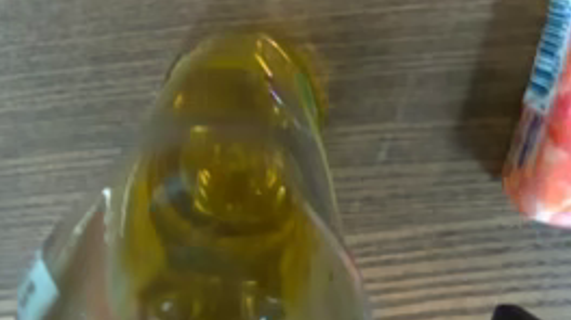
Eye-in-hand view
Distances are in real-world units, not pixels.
Quick check: how far is pixel [258, 42] from pixel [83, 197]? Answer: 0.072 meters
Please tell me the depth of pixel [57, 81] as seen from the camera. Answer: 0.198 meters
Under 0.08 meters from the camera, pixel [187, 37]? (Y/N) Answer: N
Can you tell if pixel [107, 145] is more than 0.15 meters away from the camera? (Y/N) Answer: Y
